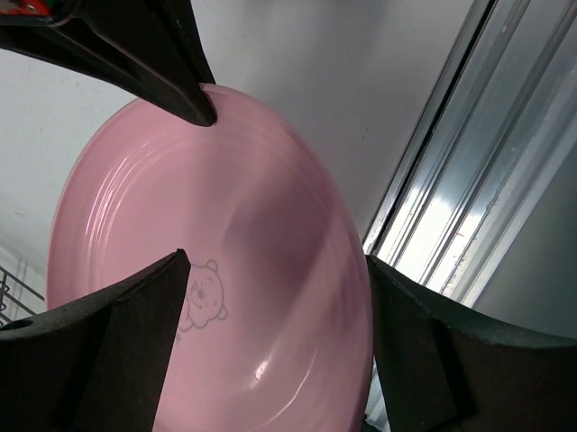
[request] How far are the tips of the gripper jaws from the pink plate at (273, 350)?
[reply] About 43 millimetres.
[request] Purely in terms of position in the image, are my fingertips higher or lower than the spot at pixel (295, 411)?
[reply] Higher.
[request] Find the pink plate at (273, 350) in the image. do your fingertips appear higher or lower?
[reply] Higher.
